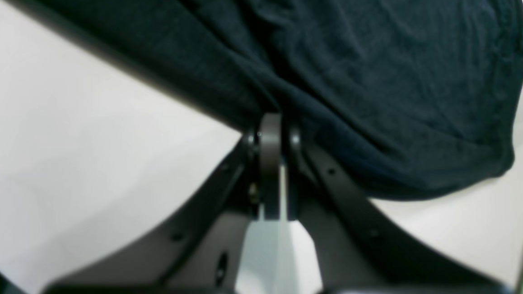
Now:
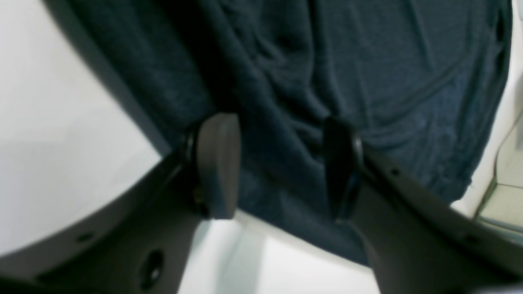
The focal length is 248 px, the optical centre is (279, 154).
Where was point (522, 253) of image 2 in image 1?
on the gripper
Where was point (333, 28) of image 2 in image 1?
out of view
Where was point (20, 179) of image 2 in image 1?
[87, 131]
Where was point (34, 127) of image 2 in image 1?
[81, 83]
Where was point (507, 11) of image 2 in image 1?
out of view
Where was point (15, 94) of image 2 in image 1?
[57, 58]
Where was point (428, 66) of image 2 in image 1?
out of view
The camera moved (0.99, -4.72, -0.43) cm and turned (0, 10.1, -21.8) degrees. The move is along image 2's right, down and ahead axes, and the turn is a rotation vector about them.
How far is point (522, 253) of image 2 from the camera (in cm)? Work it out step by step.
Match in image 1: it moves with the camera, so can't triangulate
Estimated depth ≈ 4.8 cm
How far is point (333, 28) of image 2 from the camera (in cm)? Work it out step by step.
Match in image 1: out of view, so can't triangulate
Estimated depth ≈ 16.4 cm
